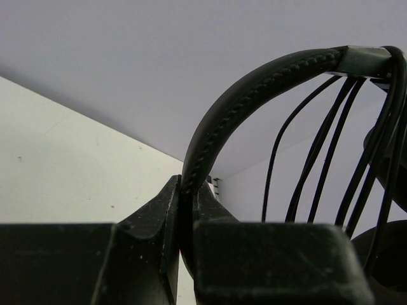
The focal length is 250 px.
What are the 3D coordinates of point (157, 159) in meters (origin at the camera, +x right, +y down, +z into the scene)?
(-0.125, 0.013, 0.756)

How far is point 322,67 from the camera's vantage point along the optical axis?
10.2cm

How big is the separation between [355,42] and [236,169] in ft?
1.738

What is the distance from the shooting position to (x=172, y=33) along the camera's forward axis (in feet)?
1.576

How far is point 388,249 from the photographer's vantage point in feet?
0.497

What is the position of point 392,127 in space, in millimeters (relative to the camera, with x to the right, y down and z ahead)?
(94, -13, 120)

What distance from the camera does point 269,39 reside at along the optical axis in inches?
20.02

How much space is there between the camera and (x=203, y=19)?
463mm

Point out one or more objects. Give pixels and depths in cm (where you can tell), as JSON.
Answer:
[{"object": "cord turns", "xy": [312, 156]}, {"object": "padded headband", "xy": [254, 95], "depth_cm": 10.2}]

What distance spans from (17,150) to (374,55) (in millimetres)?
560

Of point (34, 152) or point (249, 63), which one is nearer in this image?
point (34, 152)

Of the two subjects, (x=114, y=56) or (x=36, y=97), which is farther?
(x=36, y=97)

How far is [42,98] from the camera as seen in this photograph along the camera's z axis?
558mm

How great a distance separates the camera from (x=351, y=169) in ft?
2.242

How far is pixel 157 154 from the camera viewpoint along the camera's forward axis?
0.767 meters

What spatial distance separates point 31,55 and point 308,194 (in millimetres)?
770

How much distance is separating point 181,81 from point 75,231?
0.573 metres

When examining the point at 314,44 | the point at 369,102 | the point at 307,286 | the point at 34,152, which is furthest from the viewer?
the point at 369,102
